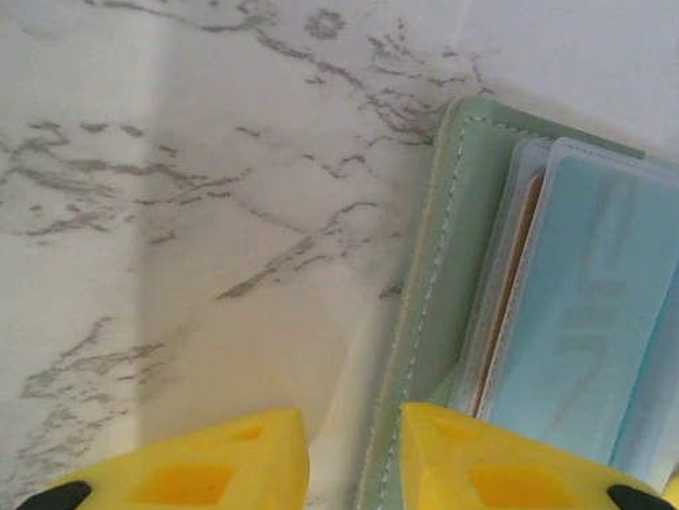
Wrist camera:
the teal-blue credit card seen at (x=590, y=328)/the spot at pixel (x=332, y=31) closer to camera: the spot at pixel (x=332, y=31)
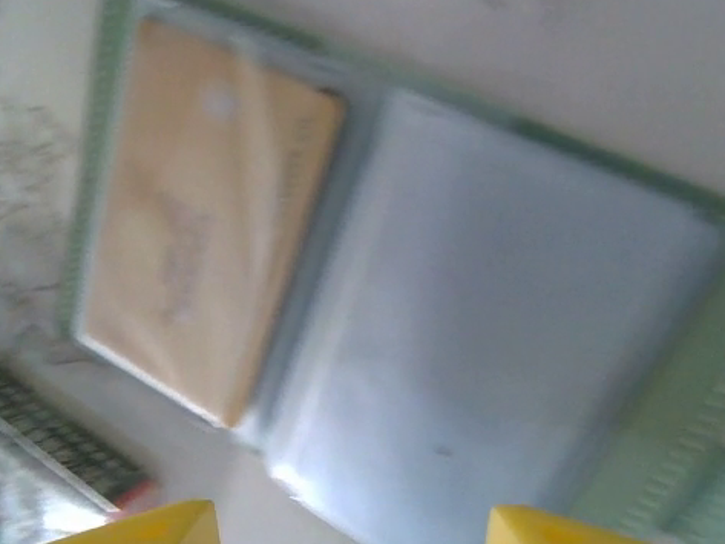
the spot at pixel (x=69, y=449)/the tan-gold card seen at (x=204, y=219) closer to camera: the tan-gold card seen at (x=204, y=219)
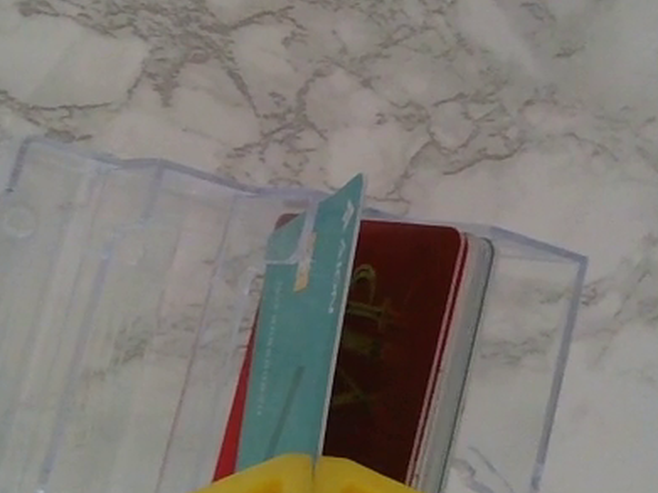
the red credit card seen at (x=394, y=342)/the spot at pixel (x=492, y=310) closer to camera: the red credit card seen at (x=394, y=342)
